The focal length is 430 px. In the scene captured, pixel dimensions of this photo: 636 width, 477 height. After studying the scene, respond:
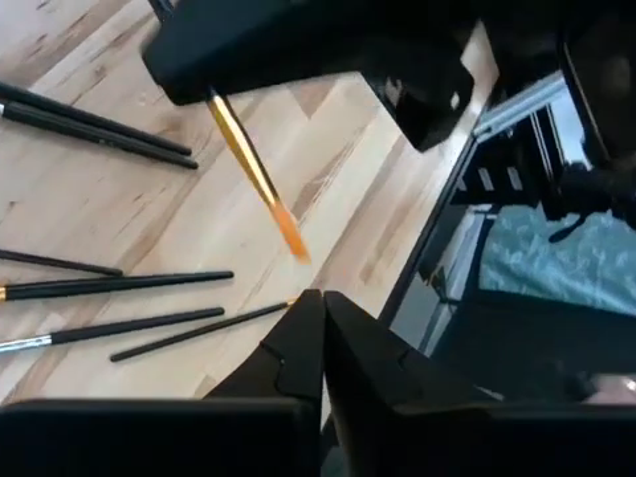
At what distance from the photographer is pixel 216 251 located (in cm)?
27.3

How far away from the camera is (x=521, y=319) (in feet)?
6.468

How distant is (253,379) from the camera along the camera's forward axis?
6.2cm

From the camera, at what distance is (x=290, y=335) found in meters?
0.078

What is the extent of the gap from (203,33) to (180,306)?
19.1 cm

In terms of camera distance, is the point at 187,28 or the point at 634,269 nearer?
the point at 187,28

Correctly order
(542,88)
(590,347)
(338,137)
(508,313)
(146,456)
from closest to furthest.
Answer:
1. (146,456)
2. (338,137)
3. (542,88)
4. (590,347)
5. (508,313)

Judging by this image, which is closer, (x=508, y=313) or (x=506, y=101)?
(x=506, y=101)

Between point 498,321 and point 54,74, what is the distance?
210.7 cm

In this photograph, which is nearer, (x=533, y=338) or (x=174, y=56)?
(x=174, y=56)

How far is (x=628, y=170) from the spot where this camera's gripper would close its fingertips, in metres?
0.089

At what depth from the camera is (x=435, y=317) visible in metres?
2.109

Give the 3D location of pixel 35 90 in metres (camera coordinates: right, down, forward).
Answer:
(-0.135, -0.071, 0.193)

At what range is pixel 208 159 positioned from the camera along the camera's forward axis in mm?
265

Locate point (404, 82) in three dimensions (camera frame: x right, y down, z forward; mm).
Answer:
(26, -46, 131)

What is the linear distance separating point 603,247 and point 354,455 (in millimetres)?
2177

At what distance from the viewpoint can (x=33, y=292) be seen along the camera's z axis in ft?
0.636

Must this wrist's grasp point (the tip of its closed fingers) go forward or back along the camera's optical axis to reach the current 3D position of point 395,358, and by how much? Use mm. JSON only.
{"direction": "back", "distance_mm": 39}

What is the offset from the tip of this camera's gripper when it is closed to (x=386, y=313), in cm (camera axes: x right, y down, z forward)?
(6.3, 5.1, 30.5)

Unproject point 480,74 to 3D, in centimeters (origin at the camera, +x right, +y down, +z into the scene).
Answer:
(19.1, -19.4, 52.4)

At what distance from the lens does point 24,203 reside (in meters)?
0.193

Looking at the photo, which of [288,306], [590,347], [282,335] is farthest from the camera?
[590,347]

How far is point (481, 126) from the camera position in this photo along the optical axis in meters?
0.523

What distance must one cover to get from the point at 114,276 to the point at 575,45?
0.725 feet

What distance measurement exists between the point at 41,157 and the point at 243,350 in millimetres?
173

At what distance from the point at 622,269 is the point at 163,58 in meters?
2.147

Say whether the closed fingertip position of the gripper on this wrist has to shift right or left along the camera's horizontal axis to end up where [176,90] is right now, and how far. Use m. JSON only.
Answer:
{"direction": "left", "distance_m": 0.035}
